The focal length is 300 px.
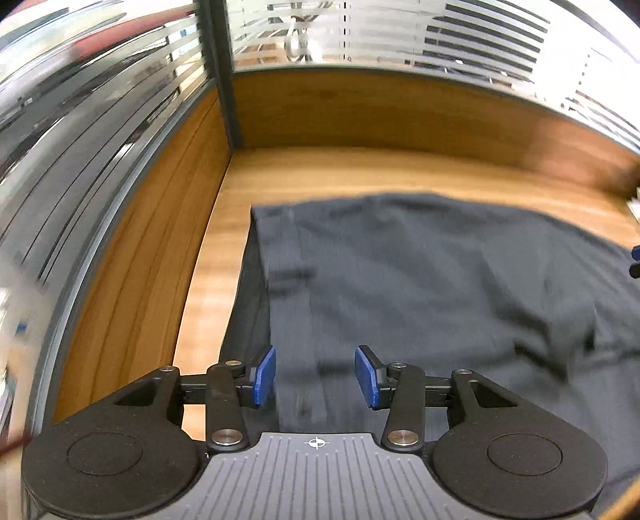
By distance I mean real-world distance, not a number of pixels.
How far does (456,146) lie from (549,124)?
191 millimetres

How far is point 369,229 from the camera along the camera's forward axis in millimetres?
290

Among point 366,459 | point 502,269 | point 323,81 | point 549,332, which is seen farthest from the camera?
point 323,81

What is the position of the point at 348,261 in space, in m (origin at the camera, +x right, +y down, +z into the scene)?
(0.028, -0.009, 0.269)

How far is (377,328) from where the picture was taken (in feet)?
0.764

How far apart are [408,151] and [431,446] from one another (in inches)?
16.95

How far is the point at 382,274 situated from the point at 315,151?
9.02 inches

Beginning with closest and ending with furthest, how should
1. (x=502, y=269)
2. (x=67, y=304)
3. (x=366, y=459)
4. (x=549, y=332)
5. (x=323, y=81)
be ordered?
(x=366, y=459)
(x=67, y=304)
(x=549, y=332)
(x=502, y=269)
(x=323, y=81)

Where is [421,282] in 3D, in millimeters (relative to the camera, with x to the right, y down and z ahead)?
(95, 10, 257)

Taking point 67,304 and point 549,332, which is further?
point 549,332

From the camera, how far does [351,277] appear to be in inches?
10.25

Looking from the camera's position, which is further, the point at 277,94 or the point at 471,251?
the point at 277,94

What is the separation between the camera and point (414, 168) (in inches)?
14.86

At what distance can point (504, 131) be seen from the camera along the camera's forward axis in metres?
0.366

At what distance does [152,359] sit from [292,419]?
125mm

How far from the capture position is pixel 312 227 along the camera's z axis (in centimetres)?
29.0

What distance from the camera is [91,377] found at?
140mm

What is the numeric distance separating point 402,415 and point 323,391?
0.483ft

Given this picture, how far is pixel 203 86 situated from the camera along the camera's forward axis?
0.989 ft

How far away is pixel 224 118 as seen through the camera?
0.370 metres

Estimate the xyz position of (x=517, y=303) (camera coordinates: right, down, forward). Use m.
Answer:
(0.186, 0.030, 0.228)

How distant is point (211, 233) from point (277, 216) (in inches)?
3.08

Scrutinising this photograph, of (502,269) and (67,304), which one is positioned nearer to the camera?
(67,304)
